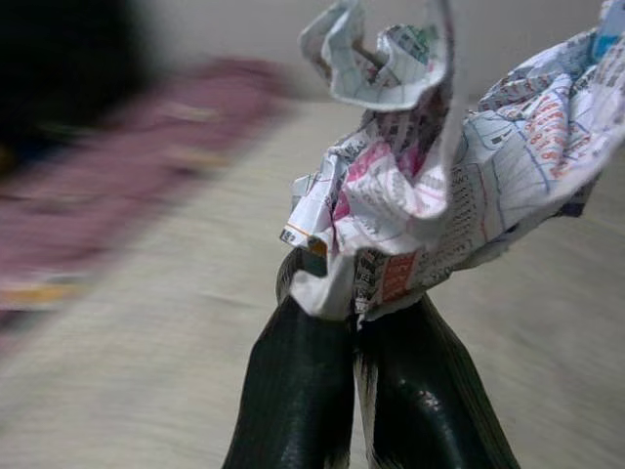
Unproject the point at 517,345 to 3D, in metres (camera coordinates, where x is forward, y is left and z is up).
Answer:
(0.454, -0.234, -0.131)

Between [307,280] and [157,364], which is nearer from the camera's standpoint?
[307,280]

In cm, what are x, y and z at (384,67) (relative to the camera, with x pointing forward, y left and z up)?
(6.6, -1.2, 2.7)

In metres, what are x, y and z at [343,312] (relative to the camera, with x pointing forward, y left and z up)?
(0.064, -0.005, -0.013)

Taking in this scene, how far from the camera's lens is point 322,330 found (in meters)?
0.062

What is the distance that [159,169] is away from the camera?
877 millimetres

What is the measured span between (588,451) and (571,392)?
59 mm

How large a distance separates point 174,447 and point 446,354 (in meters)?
0.417

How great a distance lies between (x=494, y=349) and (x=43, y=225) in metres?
0.809

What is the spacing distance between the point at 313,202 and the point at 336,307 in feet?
0.058

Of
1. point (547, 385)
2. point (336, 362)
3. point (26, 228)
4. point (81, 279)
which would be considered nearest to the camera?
point (336, 362)

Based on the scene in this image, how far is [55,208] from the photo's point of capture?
810mm

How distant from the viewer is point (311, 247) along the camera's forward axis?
67 mm

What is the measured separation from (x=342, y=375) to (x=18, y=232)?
0.907 m

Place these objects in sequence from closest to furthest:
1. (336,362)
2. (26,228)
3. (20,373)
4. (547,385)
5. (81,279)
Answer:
1. (336,362)
2. (547,385)
3. (20,373)
4. (81,279)
5. (26,228)

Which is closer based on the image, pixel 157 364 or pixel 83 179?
pixel 157 364

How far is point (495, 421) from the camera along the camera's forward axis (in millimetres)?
61

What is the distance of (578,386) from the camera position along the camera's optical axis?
407mm

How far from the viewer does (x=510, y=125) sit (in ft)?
0.235

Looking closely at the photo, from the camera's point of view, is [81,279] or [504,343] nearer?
[504,343]

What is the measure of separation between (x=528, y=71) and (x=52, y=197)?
96.6 cm

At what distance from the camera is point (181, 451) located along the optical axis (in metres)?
0.391

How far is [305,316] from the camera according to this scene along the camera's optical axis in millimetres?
64
